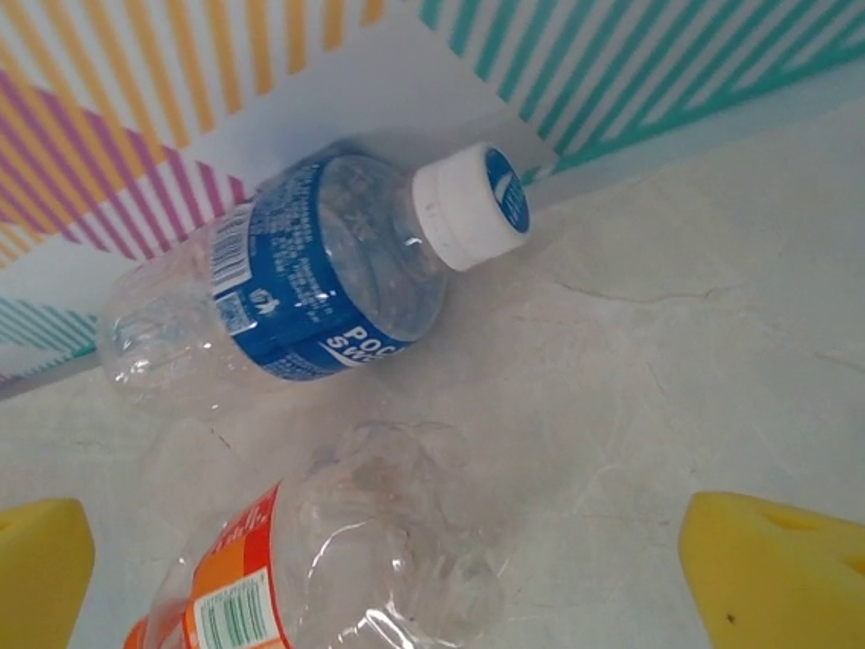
To crop the plastic bottle at 314,282 out of this picture while leaving the white cap at 469,200 in, which edge, left or right, should the crop come from?
Options: right | left
left
Seen from the camera, which direction should I sweep my arm to get from the white cap at 469,200 over to the plastic bottle at 314,282: left or right?
Options: left | right
left
